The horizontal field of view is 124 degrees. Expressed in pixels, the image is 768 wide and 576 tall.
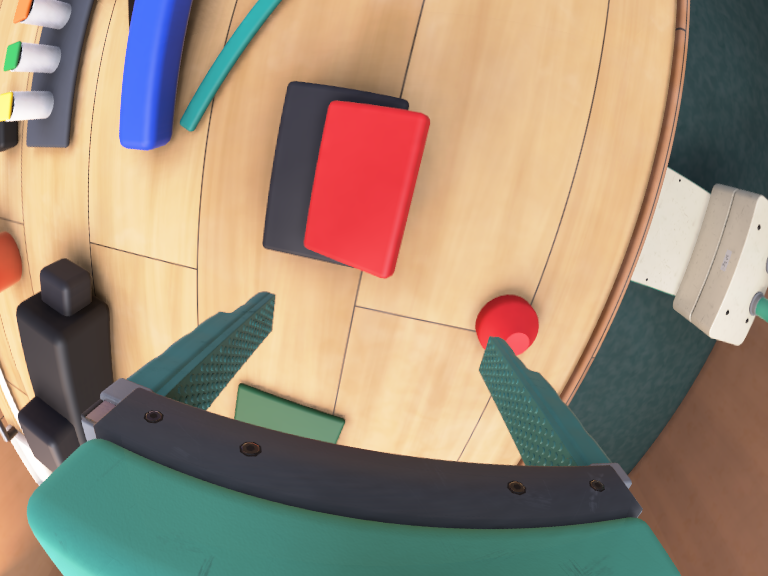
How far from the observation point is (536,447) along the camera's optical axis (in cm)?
12.0

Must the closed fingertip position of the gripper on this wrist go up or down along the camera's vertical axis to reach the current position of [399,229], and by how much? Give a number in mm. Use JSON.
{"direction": "up", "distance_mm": 57}

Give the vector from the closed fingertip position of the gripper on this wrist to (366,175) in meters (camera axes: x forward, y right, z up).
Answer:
(-0.029, -0.007, 0.086)

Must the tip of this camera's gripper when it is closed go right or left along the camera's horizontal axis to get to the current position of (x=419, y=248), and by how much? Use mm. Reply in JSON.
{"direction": "right", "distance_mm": 29}

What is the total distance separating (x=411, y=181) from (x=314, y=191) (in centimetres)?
5.9

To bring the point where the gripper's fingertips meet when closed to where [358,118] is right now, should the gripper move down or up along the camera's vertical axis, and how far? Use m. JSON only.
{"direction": "up", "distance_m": 0.116}

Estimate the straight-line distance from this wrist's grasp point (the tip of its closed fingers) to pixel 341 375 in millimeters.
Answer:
118

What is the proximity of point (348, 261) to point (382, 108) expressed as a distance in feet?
0.28

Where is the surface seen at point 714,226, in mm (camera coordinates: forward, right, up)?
(716, 985, 183)

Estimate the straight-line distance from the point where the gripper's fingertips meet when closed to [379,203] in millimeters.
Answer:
76

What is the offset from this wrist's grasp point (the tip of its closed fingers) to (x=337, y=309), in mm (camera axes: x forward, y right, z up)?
(75, -35, 10)

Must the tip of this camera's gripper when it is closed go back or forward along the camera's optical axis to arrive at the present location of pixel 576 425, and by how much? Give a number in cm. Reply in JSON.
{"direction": "back", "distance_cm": 9.1}

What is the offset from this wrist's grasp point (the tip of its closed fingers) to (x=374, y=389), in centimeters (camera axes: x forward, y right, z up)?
(10.4, -0.6, -6.4)

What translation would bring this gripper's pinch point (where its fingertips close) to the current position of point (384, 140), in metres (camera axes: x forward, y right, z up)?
(-0.039, 0.002, 0.102)

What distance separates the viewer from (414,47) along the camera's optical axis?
205 mm

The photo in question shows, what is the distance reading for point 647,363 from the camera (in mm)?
1219

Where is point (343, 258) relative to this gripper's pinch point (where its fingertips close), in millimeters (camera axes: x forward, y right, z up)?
(-10, -20, 44)

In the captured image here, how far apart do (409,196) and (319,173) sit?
0.06 meters

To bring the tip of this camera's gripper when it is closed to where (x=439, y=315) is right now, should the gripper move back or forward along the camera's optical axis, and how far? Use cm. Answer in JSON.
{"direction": "forward", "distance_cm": 7.4}

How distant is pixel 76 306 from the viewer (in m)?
0.25
